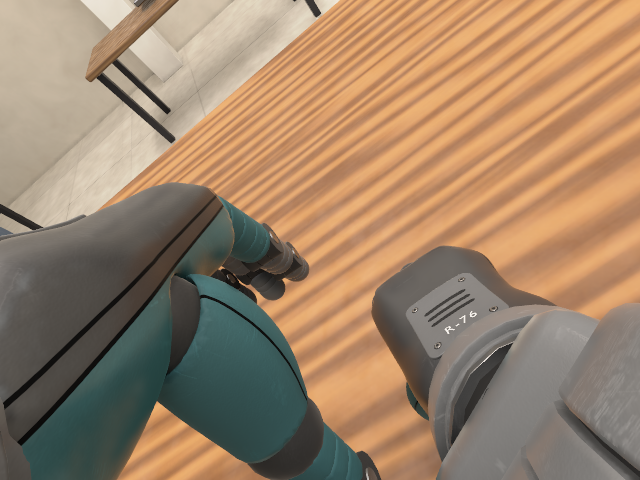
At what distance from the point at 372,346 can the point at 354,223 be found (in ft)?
0.600

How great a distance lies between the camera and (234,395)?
8.8cm

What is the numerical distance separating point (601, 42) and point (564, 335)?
573 millimetres

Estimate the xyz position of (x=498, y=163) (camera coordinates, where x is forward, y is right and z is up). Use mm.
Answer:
(499, 214, 92)

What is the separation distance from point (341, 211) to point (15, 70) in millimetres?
5099

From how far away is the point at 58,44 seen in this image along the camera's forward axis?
4.226m

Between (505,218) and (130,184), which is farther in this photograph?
(130,184)

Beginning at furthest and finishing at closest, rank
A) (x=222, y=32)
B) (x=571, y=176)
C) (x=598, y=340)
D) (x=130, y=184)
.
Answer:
(x=222, y=32) → (x=130, y=184) → (x=571, y=176) → (x=598, y=340)

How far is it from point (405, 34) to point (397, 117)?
0.221 metres

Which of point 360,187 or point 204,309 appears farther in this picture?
point 360,187

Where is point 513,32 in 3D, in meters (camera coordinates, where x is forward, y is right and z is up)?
(0.607, 0.283, 0.303)

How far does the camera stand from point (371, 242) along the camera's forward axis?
54.1 centimetres

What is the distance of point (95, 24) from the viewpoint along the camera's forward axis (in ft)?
13.856

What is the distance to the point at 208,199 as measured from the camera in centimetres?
12.6

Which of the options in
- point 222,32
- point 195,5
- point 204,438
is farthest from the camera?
point 195,5

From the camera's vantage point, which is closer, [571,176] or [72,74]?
[571,176]

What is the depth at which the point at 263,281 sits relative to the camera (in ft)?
0.702

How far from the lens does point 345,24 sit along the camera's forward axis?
3.006 ft

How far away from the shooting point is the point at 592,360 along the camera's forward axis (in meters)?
0.061

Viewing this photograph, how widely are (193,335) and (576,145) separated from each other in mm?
497

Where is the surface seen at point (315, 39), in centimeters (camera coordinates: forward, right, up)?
(95.9, -1.0, 46.3)

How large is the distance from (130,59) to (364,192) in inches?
190.68

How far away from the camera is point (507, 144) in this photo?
507mm
